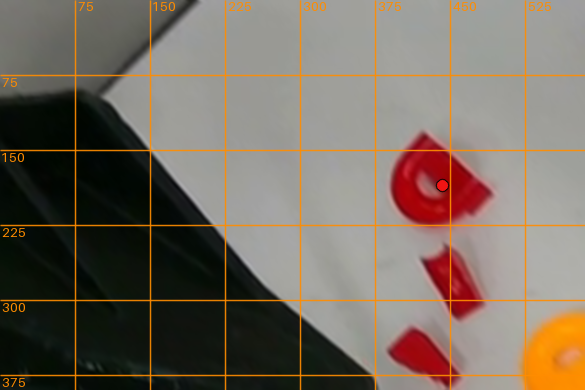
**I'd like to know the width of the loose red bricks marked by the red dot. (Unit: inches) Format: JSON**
{"value_in": 1.8}

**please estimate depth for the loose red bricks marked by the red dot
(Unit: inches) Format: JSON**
{"value_in": 18.9}

